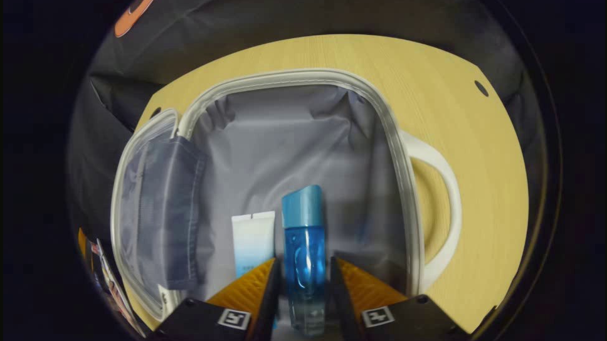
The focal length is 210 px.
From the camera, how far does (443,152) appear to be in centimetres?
24.6

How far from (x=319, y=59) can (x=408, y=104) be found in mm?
199

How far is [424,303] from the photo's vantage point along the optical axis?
0.059 metres

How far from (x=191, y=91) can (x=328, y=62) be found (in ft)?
0.972

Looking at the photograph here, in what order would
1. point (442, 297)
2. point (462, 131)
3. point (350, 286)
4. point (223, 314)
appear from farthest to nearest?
1. point (462, 131)
2. point (442, 297)
3. point (350, 286)
4. point (223, 314)

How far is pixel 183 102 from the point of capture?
369mm

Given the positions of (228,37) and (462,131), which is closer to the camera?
(462,131)

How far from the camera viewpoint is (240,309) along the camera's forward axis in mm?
67

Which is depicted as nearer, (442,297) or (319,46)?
(442,297)

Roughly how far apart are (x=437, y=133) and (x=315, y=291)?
286 millimetres

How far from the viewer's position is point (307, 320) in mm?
119

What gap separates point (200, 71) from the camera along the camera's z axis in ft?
1.349

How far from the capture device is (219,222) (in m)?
0.214

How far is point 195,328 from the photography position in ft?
0.148

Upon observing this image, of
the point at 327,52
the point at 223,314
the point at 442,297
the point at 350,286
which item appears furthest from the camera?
the point at 327,52

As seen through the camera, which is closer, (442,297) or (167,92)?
(442,297)

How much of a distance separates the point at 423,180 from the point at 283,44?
1.427ft

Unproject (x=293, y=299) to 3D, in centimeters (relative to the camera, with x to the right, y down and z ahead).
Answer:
(-0.7, 11.1, 12.7)

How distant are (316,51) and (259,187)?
346 millimetres

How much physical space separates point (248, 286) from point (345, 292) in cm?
5.3

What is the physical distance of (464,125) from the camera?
0.261 meters

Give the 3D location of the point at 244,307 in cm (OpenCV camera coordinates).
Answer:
(-2.6, 6.9, 7.0)

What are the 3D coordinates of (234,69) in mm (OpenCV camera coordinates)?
(-146, -254, 383)
